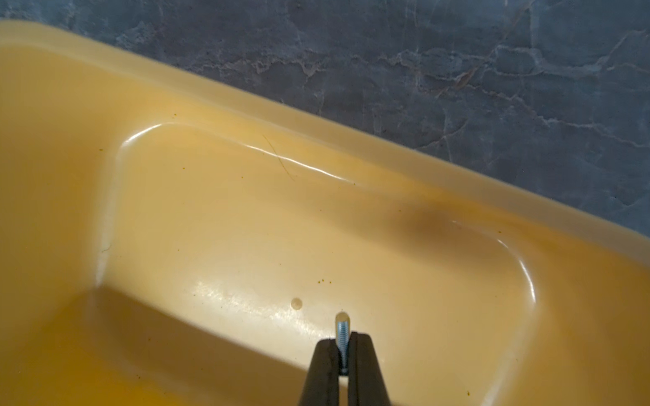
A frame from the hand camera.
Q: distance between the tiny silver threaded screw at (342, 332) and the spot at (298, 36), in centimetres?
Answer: about 12.0 centimetres
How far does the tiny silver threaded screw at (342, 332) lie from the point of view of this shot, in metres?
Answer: about 0.092 metres
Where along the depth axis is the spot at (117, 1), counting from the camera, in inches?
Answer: about 5.6 inches
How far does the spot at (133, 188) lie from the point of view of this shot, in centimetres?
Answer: about 15.1 centimetres
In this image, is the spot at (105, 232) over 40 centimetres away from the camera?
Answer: no
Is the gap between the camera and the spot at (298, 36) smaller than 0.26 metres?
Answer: yes
